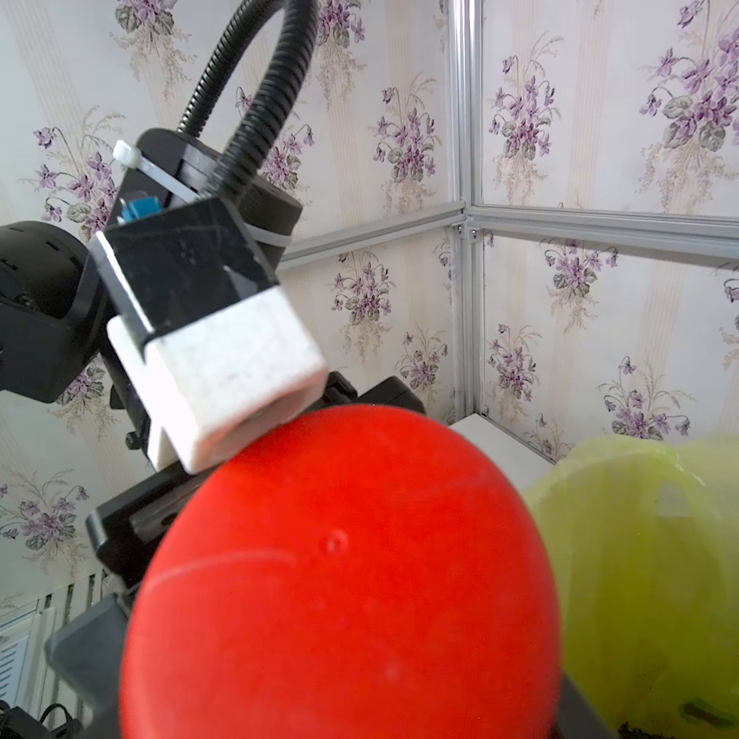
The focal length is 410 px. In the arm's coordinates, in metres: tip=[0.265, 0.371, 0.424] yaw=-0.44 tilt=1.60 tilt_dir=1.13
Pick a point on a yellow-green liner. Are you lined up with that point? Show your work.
Yellow-green liner: at (686, 544)
Spot straight below the gripper: (356, 603)
Error right in the picture ≈ 0.204 m
Error up in the picture ≈ 0.147 m
Picture right, in the arm's axes = (cos(yaw), sin(yaw)) = (cos(-0.44), sin(-0.44)) = (0.905, -0.426)
Picture up, in the arm's axes = (-sin(yaw), cos(yaw)) = (0.426, 0.905)
Move = error right × picture right + error up × picture up = 0.204 × (0.905, -0.426) + 0.147 × (0.426, 0.905) = (0.247, 0.046) m
Goal = tip + move = (0.265, 0.371) + (0.247, 0.046) = (0.512, 0.417) m
Length of the move = √(0.247² + 0.046²) = 0.251 m
Lined up (within 0.02 m)? 0.251 ≥ 0.02, so no
